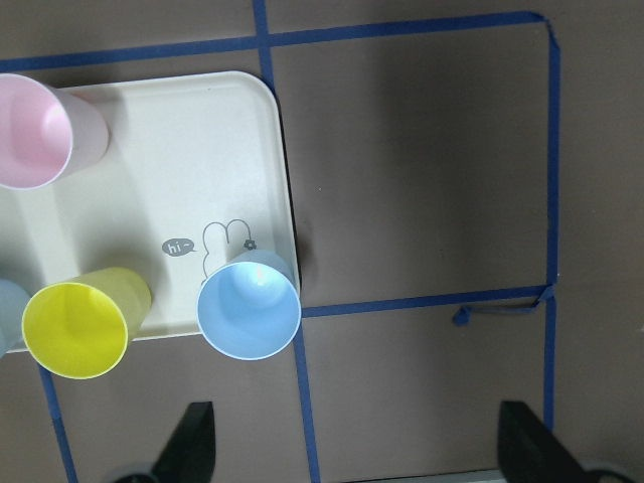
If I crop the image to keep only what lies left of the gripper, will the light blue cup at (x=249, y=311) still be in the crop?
yes
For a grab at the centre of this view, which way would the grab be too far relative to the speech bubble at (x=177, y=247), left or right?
right
